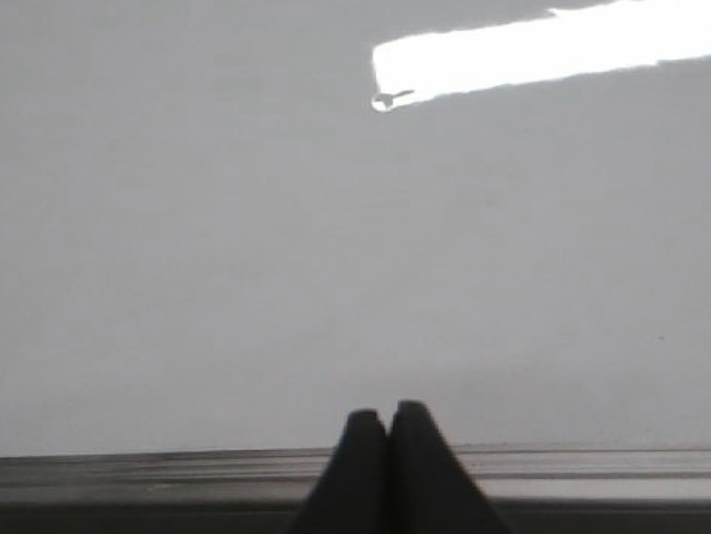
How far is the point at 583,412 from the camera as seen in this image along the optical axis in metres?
0.247

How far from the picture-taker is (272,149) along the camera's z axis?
29.6 centimetres

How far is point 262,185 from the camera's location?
294 millimetres

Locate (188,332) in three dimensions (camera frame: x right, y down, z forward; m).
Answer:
(-0.063, 0.025, 0.290)

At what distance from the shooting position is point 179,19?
1.049 feet

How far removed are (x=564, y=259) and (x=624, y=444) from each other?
0.211 feet

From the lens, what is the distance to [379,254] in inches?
10.87

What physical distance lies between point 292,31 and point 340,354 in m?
0.132

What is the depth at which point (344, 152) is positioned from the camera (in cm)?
28.8

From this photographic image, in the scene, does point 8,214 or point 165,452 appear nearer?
point 165,452

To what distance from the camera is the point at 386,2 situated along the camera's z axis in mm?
296

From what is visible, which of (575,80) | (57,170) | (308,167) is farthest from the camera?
(57,170)

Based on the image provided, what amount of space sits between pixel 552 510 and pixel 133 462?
151 mm

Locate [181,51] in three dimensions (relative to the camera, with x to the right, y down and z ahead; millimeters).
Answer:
(-72, -90, 316)

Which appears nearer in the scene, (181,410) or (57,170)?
(181,410)

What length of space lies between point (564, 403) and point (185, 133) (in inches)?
7.12

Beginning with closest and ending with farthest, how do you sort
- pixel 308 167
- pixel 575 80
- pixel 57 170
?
pixel 575 80 → pixel 308 167 → pixel 57 170

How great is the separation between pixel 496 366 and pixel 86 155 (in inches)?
7.46

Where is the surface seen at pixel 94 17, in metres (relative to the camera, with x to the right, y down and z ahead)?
(-0.113, -0.108, 0.331)

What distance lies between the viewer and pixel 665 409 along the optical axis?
0.240 m

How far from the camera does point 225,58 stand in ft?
1.017

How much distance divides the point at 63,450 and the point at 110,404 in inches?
0.96

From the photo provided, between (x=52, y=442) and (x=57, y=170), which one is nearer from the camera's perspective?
(x=52, y=442)
